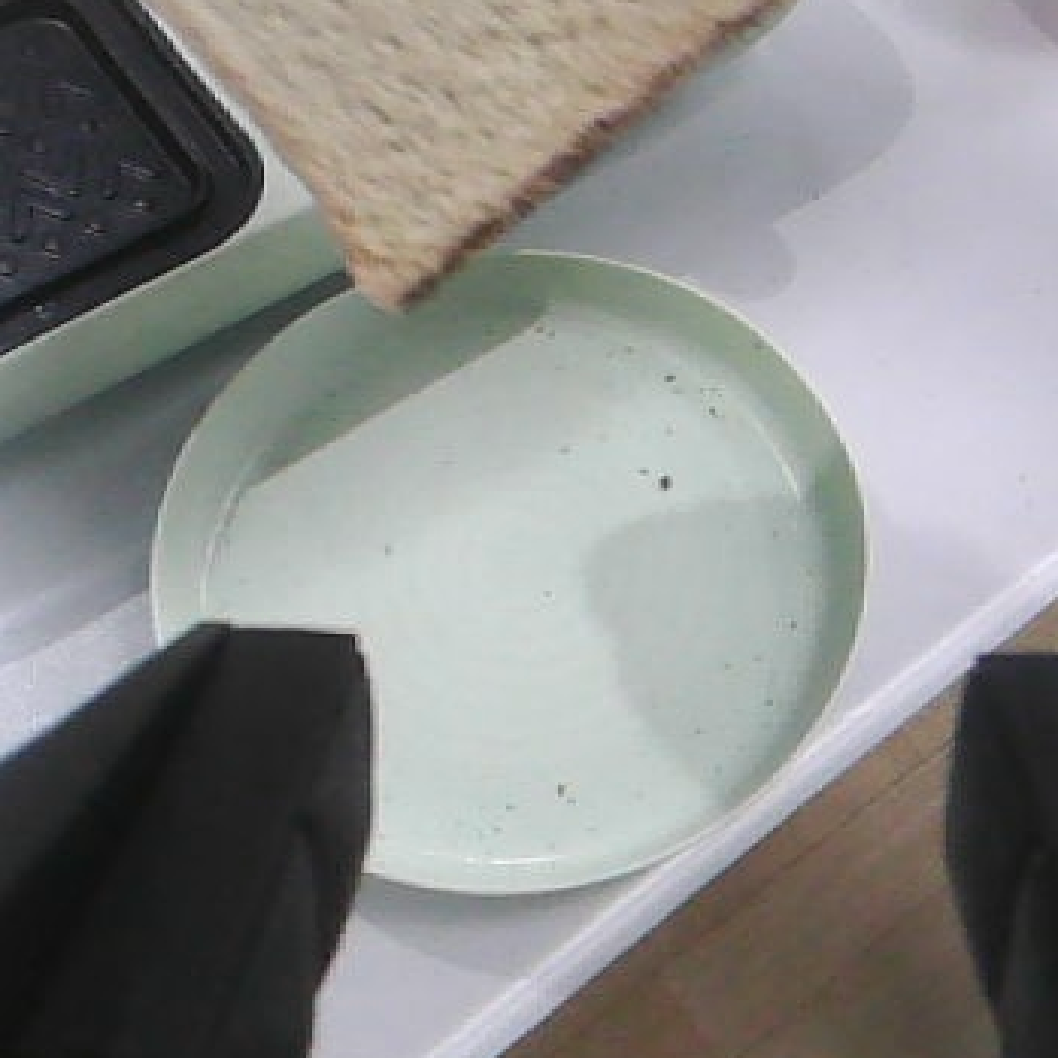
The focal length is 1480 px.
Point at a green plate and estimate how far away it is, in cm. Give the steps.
Position in the image: (571, 504)
Edges: (309, 313), (741, 801)
Size in pixels = √((741 − 309)² + (801 − 313)²) = 652 px
True size ≈ 18.0 cm
Depth = focal length × true size ÷ size in pixels = 1480 × 18.0 ÷ 652 = 40.9 cm
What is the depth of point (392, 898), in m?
0.36
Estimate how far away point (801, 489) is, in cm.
41.5
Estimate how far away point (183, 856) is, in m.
0.09
